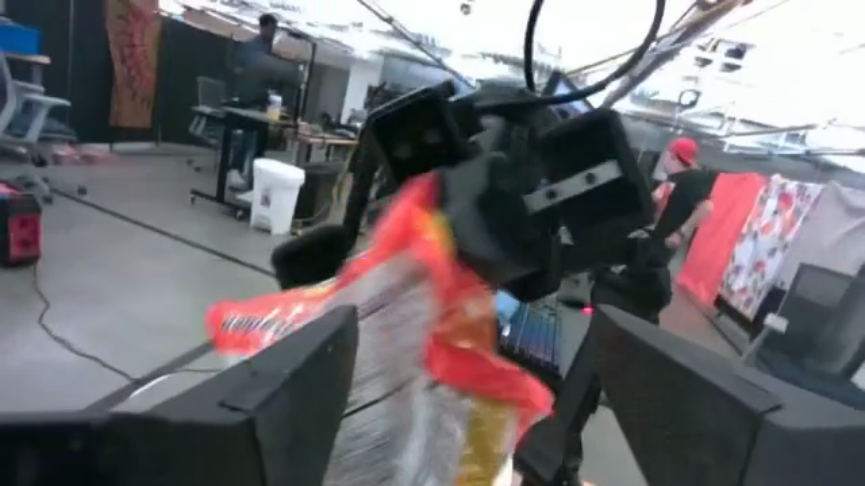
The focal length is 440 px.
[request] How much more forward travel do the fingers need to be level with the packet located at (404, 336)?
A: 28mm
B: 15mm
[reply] B: 15mm
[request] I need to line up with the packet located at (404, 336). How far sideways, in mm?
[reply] 19mm to the left
